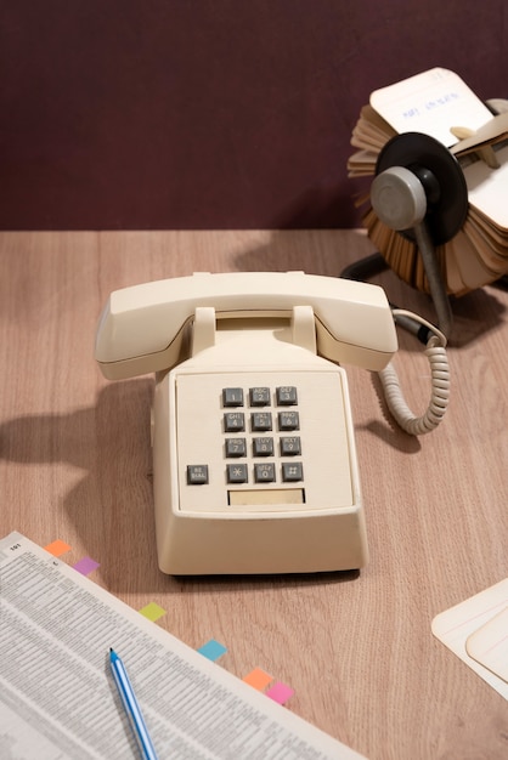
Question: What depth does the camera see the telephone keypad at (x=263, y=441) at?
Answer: 1113 millimetres

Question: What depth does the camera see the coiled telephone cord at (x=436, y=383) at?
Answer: 1246 millimetres

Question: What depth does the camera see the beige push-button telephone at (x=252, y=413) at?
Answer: 1126 millimetres

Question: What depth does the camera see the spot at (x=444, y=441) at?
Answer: 1262 millimetres

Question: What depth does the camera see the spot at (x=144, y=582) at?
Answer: 1118 millimetres

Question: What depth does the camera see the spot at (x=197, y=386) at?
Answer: 1136 millimetres

